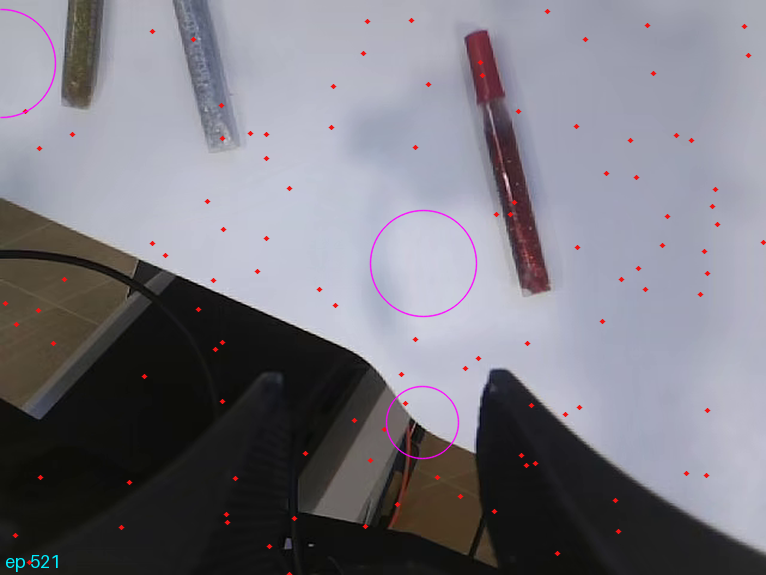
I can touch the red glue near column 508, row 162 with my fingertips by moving 7 cm to the right, 0 cm up and 18 cm forward.
